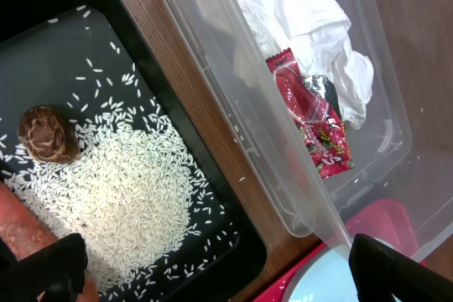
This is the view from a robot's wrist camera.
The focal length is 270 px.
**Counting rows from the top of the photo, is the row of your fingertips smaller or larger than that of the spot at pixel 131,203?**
larger

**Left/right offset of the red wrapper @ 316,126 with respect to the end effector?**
right 85mm

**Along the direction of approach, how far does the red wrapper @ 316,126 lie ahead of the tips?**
155mm

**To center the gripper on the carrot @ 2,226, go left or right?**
left

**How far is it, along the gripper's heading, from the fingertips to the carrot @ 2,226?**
76mm

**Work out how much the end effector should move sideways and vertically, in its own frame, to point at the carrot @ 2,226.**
left 153mm, then down 59mm

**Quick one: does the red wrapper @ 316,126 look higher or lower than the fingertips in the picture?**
higher

